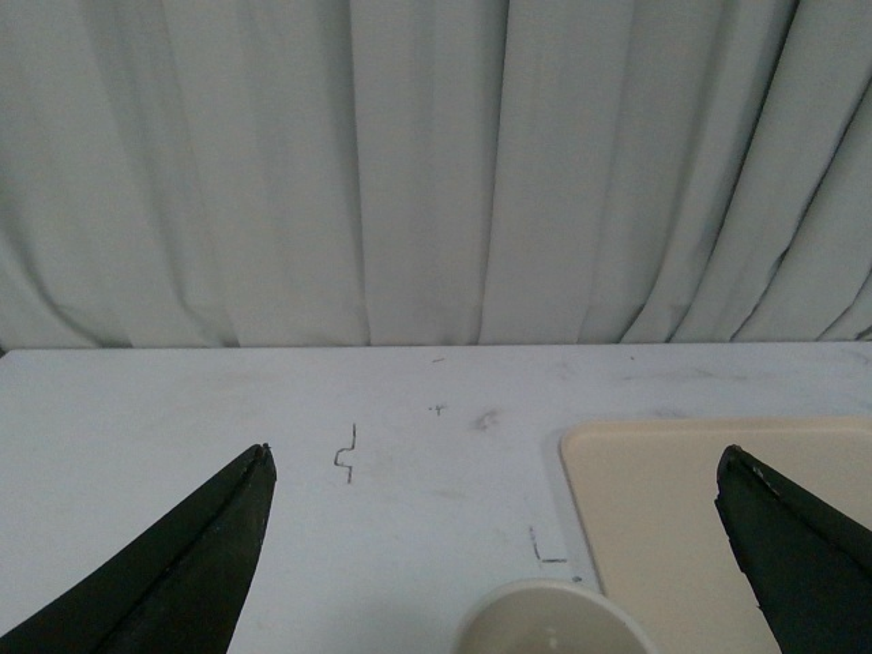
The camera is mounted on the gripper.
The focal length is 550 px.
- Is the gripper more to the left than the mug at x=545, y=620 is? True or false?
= True.
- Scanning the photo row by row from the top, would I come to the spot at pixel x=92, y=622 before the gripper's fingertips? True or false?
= False.
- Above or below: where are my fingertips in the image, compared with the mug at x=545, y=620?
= Above.
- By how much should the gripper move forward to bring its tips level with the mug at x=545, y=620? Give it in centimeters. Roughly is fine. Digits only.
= 8
